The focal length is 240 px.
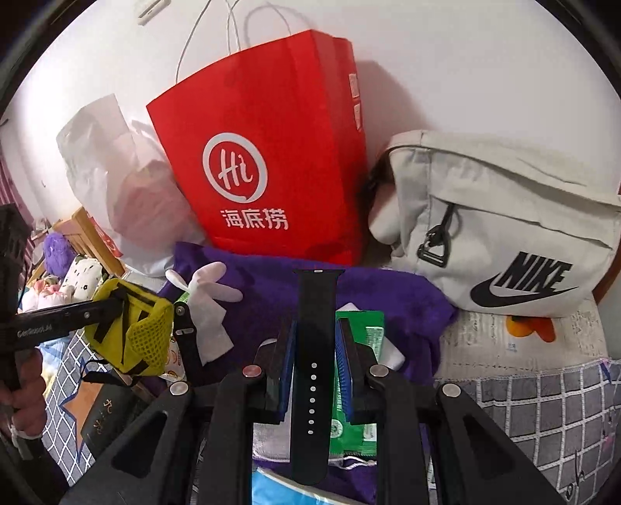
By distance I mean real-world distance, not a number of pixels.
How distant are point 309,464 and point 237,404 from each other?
0.193ft

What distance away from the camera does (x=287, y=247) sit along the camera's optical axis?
0.28 meters

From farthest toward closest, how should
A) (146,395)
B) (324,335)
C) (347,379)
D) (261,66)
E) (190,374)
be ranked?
(190,374) > (146,395) > (261,66) > (324,335) > (347,379)

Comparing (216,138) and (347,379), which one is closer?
(347,379)

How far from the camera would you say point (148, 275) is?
0.34m

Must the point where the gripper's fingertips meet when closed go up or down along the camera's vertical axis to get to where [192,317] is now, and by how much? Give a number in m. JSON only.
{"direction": "down", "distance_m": 0.022}

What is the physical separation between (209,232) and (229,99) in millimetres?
205

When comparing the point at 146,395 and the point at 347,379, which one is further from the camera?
the point at 146,395

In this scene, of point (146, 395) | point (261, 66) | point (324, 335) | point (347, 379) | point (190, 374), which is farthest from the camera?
point (190, 374)

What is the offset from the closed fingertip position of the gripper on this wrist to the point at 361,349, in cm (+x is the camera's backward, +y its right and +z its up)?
(3.4, 1.8, 0.0)

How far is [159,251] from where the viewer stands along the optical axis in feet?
1.04

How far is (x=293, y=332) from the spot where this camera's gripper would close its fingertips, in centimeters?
2.1

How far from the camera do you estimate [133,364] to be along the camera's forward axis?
0.13 m

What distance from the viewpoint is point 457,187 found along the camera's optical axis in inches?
6.76

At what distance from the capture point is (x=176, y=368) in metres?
0.21

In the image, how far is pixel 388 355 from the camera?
0.19 meters

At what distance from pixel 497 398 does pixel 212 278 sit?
13.32 inches

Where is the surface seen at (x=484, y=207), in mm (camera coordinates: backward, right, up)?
(-163, 144, 48)

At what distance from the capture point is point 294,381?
108 mm

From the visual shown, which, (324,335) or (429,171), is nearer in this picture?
(324,335)

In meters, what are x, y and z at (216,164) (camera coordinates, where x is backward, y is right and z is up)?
(-0.229, -0.108, 0.109)

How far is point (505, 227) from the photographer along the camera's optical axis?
0.519 ft

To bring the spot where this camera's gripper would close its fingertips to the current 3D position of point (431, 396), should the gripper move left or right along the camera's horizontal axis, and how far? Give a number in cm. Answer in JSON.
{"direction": "right", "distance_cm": 3.8}

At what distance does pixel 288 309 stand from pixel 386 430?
22.9 cm

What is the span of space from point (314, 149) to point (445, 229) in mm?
139

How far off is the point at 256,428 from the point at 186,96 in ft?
1.04

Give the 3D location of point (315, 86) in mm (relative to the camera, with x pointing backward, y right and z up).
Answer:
(-150, 0, 139)
